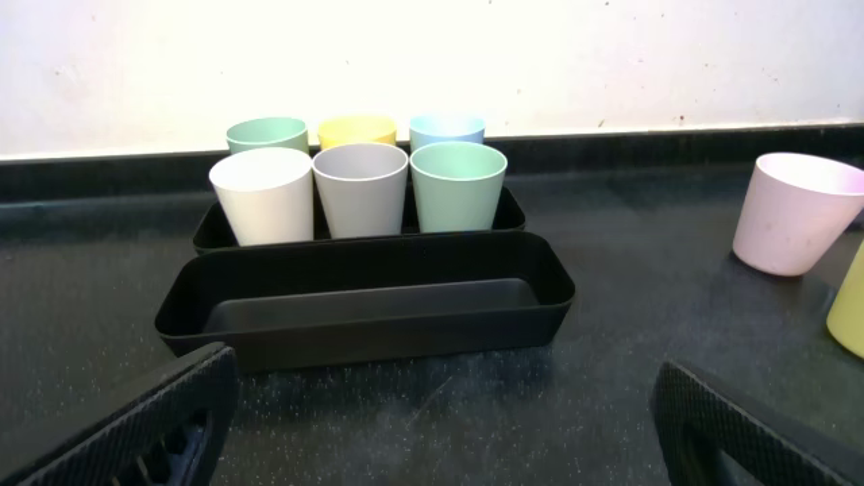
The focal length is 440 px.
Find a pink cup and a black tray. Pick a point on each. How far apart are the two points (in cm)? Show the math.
Pink cup: at (805, 193), depth ≈ 31.6 cm
Black tray: at (340, 301), depth ≈ 32.8 cm
Difference across the image ≈ 35.0 cm
Depth difference = 32.8 - 31.6 = 1.2 cm
Distance = √(difference across the image² + depth difference²) = √(35.0² + 1.2²) = 35.0 cm
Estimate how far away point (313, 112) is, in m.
0.453
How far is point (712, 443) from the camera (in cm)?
7.9
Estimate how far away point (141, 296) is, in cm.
33.9
